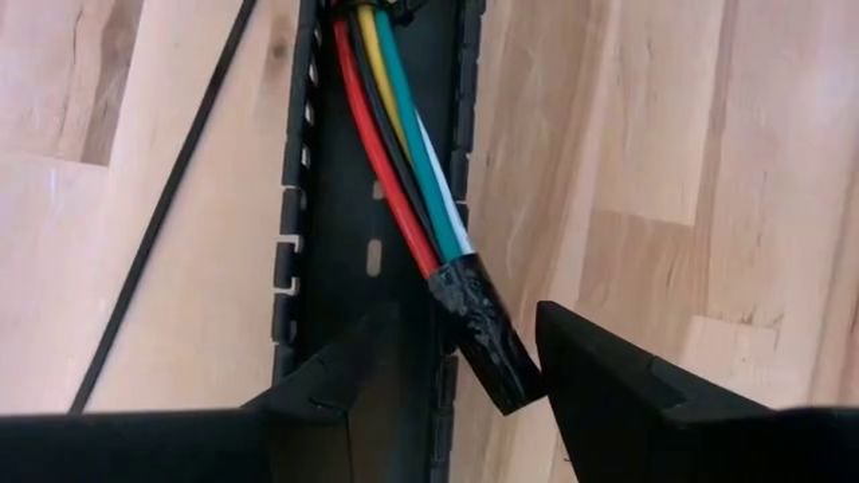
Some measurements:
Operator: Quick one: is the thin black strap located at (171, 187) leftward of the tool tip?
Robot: Yep
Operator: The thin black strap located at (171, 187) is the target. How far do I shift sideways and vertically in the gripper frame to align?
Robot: The gripper should go 10 cm left and 2 cm up.
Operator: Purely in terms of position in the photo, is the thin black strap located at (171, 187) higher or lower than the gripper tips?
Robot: The thin black strap located at (171, 187) is higher in the photo.
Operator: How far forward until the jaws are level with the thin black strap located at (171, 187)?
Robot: Around 6 cm forward.
